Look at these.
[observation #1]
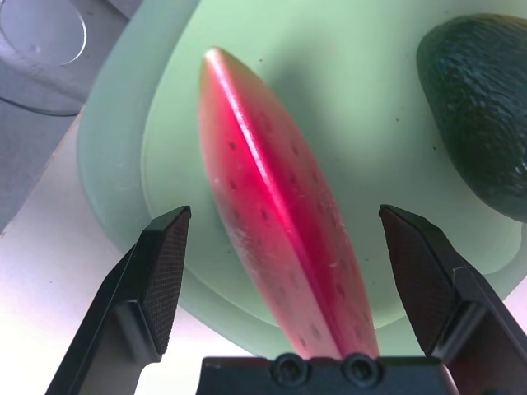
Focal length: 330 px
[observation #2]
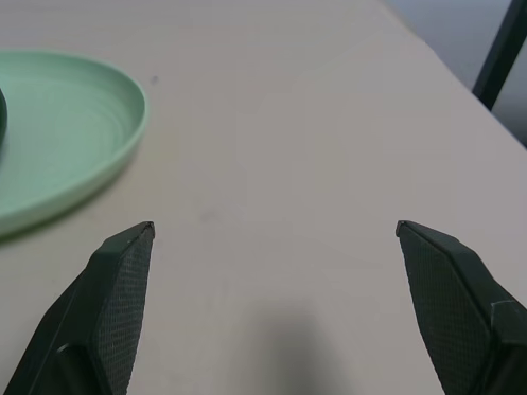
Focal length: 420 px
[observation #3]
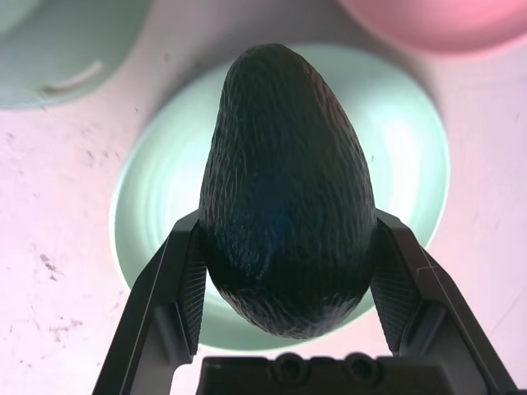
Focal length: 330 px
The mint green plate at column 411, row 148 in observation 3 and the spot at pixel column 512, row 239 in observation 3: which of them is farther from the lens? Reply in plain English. The spot at pixel column 512, row 239 in observation 3 is farther.
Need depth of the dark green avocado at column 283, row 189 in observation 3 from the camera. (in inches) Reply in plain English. 3.3 in, roughly.
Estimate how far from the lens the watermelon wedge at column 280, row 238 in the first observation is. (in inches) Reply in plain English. It's roughly 3.8 in from the lens.
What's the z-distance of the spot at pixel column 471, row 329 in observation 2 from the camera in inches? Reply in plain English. The spot at pixel column 471, row 329 in observation 2 sits about 3.4 in away.
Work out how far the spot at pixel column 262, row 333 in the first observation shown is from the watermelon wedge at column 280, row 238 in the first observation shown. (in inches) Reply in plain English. Around 3.6 in, point to point.
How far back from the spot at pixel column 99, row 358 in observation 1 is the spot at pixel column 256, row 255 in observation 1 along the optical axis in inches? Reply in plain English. My estimate is 1.8 in.
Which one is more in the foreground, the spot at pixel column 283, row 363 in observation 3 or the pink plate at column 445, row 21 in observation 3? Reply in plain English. Going with the spot at pixel column 283, row 363 in observation 3.
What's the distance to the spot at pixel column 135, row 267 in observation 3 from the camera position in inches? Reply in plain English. Roughly 7.3 in from the viewpoint.
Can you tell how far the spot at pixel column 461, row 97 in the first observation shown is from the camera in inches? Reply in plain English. Depth: 4.9 in.
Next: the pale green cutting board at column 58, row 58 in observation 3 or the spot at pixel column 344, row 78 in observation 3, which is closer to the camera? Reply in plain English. The pale green cutting board at column 58, row 58 in observation 3 is closer.
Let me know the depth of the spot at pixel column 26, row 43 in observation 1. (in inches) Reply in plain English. Its depth is about 11.2 in.
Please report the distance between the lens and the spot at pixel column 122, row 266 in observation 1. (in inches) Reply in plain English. Around 3.5 in.
